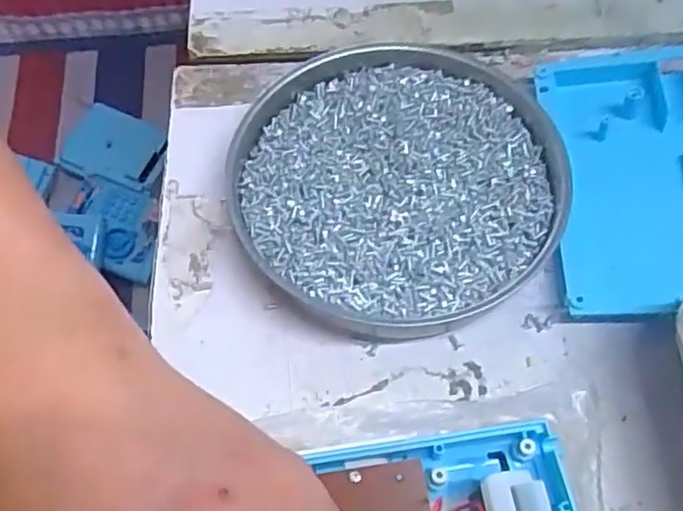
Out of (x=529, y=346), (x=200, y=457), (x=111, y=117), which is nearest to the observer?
(x=200, y=457)

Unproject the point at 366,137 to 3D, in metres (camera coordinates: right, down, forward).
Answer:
(0.011, -0.053, 0.309)

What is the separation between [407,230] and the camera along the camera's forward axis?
28.2cm

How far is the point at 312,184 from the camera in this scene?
29.5cm

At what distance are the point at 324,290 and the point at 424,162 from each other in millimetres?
78

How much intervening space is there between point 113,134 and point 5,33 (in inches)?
12.99

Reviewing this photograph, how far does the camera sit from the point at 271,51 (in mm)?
341

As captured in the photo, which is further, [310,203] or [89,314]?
[310,203]

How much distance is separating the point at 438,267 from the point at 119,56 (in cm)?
117.2

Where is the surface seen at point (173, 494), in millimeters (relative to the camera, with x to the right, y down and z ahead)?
(-36, 52, 148)

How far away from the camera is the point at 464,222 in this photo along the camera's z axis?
28.4cm

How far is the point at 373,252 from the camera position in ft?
0.912

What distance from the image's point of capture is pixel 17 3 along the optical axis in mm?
1165

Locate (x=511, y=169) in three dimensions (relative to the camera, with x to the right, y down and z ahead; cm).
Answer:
(7.3, -3.7, 29.6)

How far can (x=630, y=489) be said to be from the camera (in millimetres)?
246

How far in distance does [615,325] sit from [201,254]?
172 mm

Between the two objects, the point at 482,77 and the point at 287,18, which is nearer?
the point at 482,77

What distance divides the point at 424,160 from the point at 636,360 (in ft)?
0.388

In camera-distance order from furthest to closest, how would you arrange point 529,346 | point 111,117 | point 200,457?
1. point 111,117
2. point 529,346
3. point 200,457

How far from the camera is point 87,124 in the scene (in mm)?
1121

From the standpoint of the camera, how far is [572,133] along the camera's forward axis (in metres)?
0.316

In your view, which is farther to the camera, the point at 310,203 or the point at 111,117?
the point at 111,117

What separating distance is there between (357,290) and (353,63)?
0.114 m
